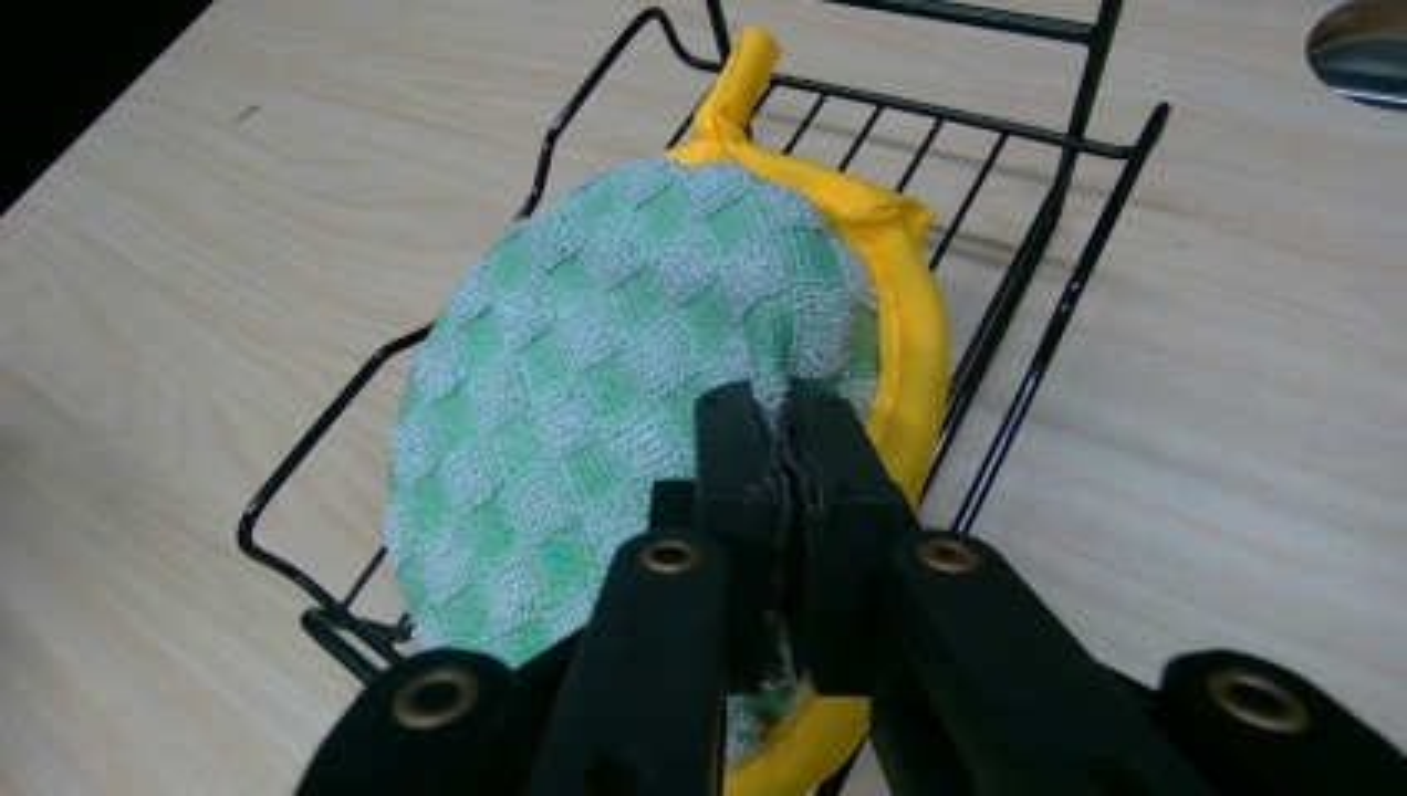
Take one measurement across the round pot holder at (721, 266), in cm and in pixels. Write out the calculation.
Actual size ≈ 12.2 cm
Edges: (413, 612), (907, 199)
Apparent size = √((907 - 413)² + (612 - 199)²) = 644 px
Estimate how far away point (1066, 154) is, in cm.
18.6
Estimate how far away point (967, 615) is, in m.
0.062
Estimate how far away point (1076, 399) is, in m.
0.187
